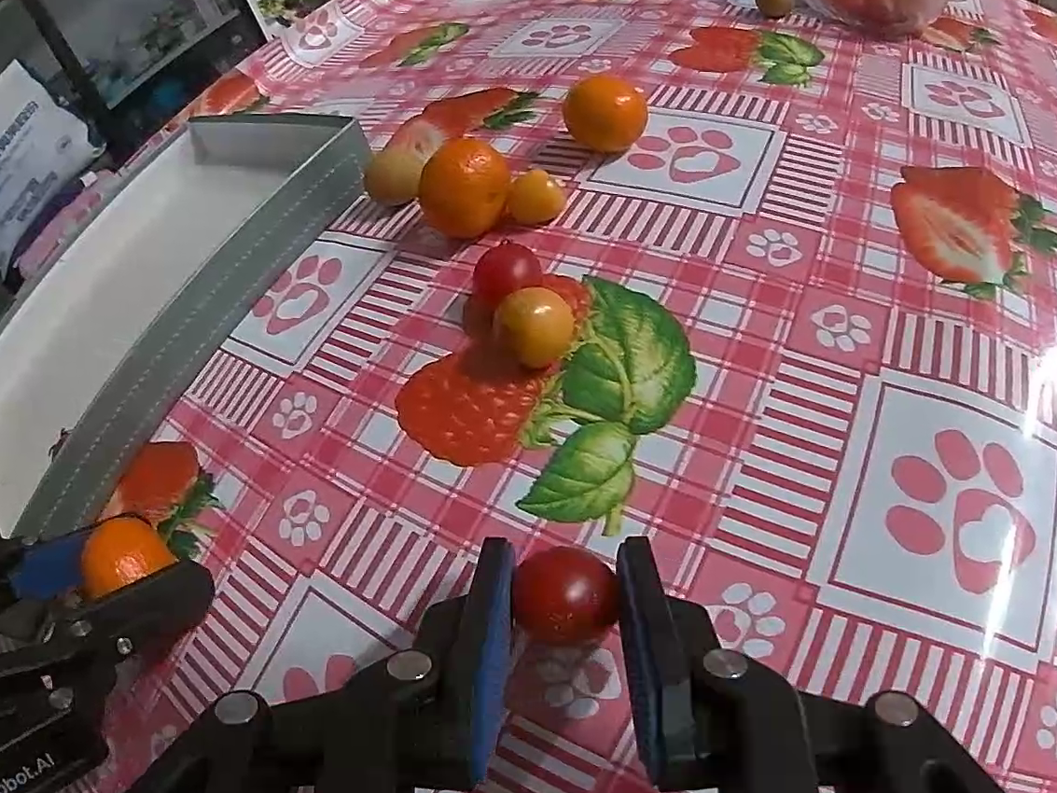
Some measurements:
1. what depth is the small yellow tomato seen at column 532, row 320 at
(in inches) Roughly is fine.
about 6 inches
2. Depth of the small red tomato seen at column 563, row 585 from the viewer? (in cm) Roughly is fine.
about 11 centimeters
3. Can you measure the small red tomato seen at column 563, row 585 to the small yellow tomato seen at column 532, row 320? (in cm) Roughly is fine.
about 8 centimeters
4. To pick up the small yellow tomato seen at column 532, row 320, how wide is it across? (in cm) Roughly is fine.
about 2 centimeters
